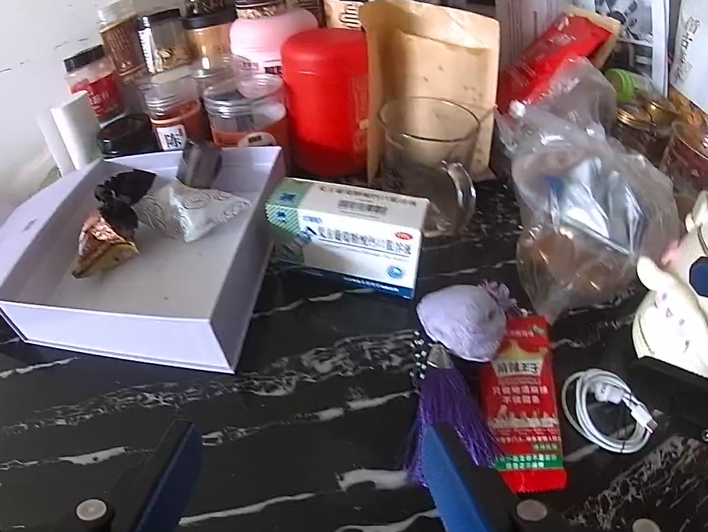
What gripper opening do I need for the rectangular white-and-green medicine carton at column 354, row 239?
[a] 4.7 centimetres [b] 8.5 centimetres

[b]

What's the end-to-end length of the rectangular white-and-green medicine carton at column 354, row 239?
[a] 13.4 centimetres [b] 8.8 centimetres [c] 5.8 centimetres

[a]

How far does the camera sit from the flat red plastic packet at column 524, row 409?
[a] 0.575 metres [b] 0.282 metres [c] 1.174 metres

[b]

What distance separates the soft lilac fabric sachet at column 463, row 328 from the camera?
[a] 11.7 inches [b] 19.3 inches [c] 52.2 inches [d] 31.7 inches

[a]

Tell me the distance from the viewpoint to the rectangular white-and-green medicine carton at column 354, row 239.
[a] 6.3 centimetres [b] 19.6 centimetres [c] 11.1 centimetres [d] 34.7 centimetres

[d]

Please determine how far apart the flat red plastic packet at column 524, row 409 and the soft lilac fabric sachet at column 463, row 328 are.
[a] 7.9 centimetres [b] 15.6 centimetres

[a]

